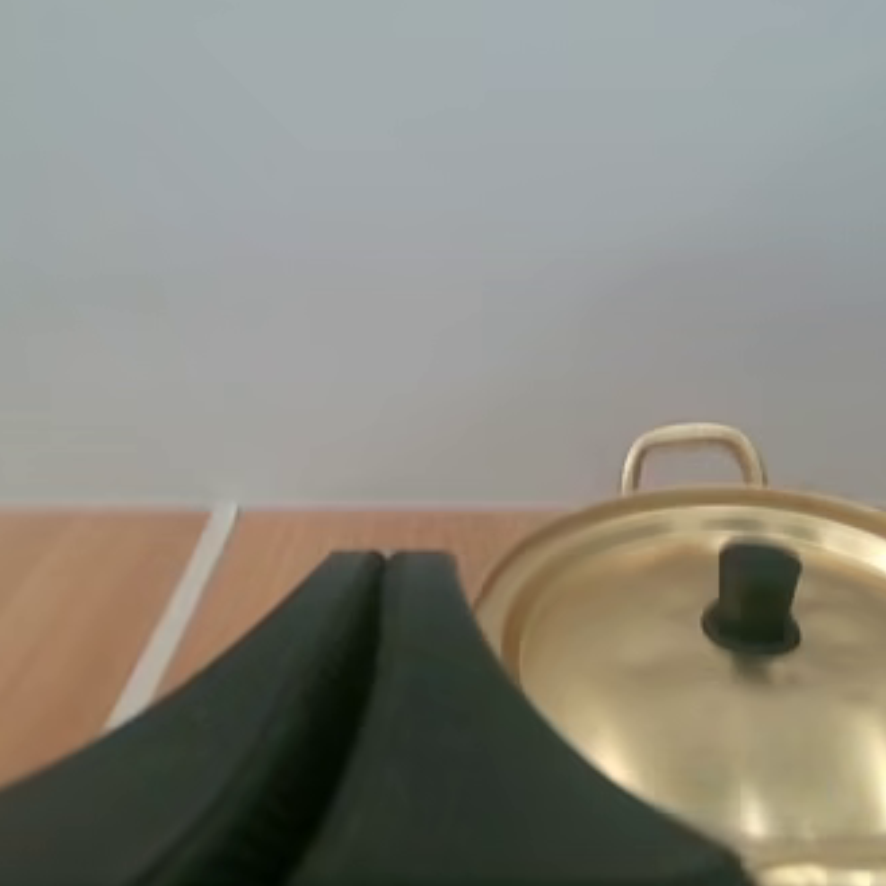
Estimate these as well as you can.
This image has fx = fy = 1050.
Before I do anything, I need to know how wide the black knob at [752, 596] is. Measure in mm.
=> That'd be about 21 mm.
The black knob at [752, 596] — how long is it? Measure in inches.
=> 1.2 in end to end.
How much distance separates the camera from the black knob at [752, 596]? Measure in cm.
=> 28.4 cm.
